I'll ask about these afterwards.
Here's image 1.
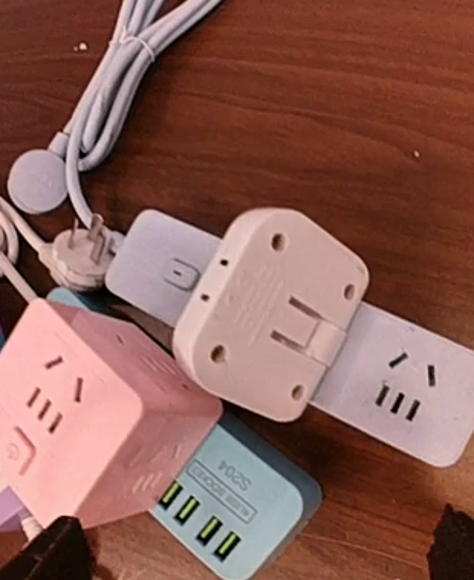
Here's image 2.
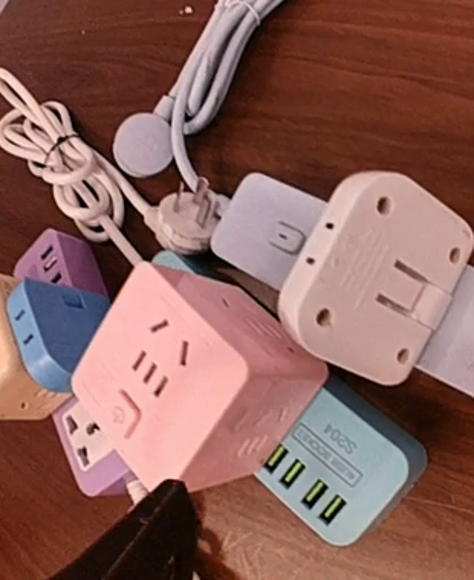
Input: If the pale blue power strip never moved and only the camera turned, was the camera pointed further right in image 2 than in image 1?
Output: No.
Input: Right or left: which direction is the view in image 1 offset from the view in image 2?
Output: Right.
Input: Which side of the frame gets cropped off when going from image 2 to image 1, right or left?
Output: Left.
